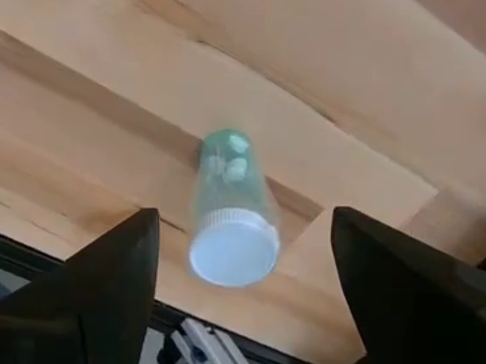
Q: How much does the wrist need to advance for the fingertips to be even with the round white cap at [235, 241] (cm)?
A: 0.6 cm from the fingertips.
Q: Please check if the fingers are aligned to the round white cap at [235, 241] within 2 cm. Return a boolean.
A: true
